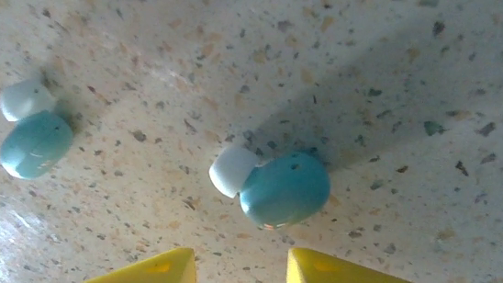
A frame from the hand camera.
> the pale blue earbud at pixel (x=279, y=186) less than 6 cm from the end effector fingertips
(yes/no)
Yes
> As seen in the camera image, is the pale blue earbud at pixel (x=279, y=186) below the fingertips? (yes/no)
No
